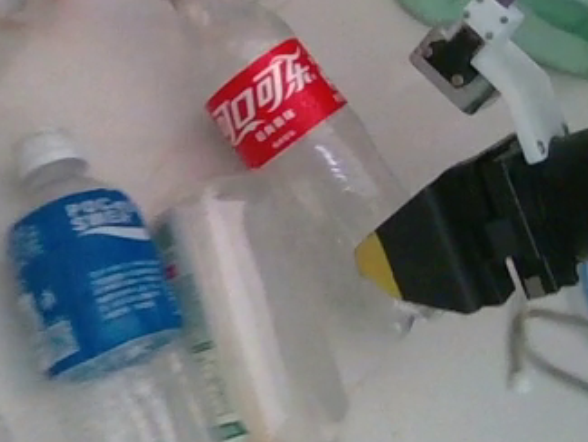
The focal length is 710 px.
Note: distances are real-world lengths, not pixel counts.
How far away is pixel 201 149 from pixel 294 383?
0.503ft

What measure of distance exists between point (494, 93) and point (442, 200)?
5.5 cm

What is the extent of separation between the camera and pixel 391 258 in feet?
1.103

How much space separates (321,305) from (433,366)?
0.272ft

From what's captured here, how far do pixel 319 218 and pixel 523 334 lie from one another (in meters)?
0.197

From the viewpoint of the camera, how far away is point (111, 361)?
28.8 centimetres

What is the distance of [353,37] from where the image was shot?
20.29 inches

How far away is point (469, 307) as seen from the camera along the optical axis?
1.048ft

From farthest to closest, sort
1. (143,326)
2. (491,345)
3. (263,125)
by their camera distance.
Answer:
(491,345) > (263,125) > (143,326)

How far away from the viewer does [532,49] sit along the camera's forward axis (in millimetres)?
574

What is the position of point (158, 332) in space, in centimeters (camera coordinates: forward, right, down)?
(30.1, -5.7, 4.6)

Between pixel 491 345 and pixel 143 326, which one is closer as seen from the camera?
pixel 143 326

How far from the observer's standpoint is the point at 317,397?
0.333m

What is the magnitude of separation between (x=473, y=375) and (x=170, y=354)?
226 mm

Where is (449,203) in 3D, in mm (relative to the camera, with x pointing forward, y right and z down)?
(317, 68, -8)

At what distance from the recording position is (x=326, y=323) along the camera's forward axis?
1.369ft

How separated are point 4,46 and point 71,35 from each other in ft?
0.190

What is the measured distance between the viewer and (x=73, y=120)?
37.8cm

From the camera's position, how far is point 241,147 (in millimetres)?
367

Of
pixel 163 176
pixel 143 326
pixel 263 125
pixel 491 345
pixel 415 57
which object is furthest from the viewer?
pixel 491 345

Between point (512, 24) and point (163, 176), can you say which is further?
point (163, 176)

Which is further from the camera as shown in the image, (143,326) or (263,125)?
(263,125)

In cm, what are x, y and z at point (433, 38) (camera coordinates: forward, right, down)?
(31.7, 6.2, -8.2)
